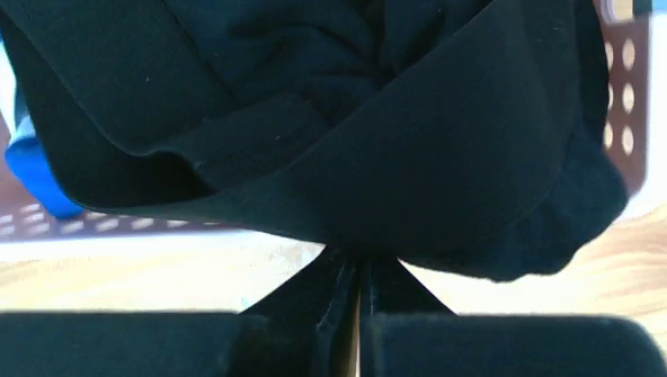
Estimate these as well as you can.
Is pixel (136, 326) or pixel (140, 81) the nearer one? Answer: Pixel (136, 326)
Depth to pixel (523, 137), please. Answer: 0.120 meters
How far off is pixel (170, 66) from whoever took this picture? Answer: 0.161 meters
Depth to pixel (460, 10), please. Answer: 0.162 meters
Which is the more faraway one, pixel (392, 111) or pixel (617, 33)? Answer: Pixel (617, 33)
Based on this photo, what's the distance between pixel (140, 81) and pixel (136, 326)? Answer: 0.139 meters
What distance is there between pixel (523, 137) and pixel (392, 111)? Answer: 0.035 meters
